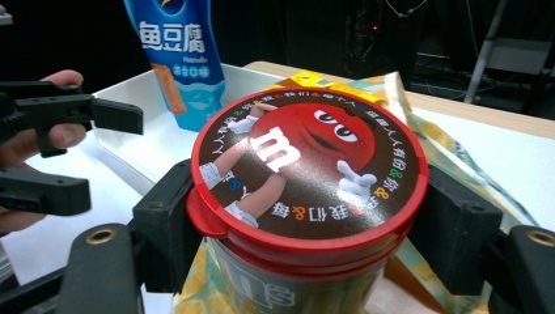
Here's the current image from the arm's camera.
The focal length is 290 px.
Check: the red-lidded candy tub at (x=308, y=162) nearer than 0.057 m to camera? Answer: no
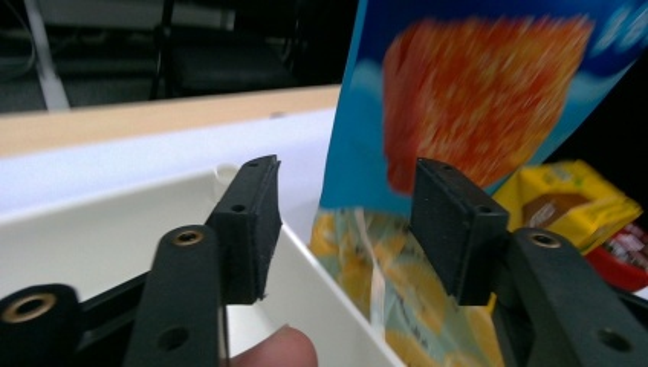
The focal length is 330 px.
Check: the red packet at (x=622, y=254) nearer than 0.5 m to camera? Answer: yes
